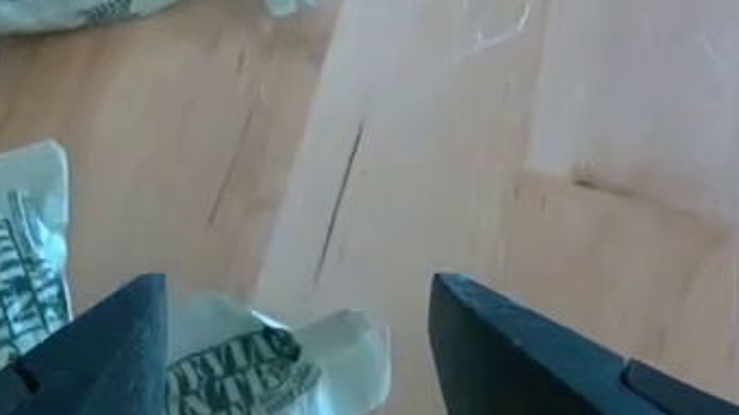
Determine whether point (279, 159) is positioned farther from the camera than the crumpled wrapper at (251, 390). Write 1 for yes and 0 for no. 1
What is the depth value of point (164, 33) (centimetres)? I'd say 15.4 cm.
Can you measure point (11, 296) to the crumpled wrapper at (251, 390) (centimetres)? Best guess: 4.6 cm.
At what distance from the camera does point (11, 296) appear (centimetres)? The camera is 11.8 cm from point (11, 296).
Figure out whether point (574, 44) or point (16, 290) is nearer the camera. That would be point (16, 290).
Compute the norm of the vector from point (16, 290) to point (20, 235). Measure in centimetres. About 1.1 cm, straight-line.
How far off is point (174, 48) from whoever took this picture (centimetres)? That's 15.3 cm.
